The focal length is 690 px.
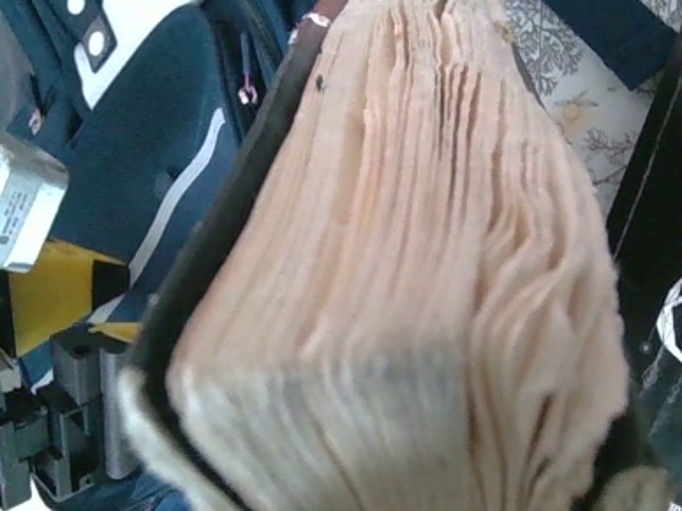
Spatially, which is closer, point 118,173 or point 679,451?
point 679,451

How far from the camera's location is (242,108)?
12.00 inches

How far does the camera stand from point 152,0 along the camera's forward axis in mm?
384

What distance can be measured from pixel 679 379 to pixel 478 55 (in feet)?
0.57

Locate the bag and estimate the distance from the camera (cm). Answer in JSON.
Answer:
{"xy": [117, 0], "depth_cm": 40.7}

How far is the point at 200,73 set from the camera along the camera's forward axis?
1.071ft

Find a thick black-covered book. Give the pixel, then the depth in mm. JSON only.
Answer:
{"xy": [400, 249], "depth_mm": 59}

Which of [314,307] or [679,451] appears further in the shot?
[679,451]

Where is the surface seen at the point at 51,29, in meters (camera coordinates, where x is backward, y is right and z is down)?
(-0.448, -0.177, -0.140)

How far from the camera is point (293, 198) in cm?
6.4

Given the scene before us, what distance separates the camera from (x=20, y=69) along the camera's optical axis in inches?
18.70

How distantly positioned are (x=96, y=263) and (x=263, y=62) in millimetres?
127

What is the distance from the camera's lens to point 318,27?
0.270ft

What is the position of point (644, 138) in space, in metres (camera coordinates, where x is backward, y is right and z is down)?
(-0.221, 0.102, -0.039)

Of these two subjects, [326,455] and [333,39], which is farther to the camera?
[333,39]

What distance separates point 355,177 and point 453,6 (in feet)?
0.10

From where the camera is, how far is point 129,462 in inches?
11.10

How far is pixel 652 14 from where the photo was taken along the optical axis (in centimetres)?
22.9

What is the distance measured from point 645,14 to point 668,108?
0.04 m
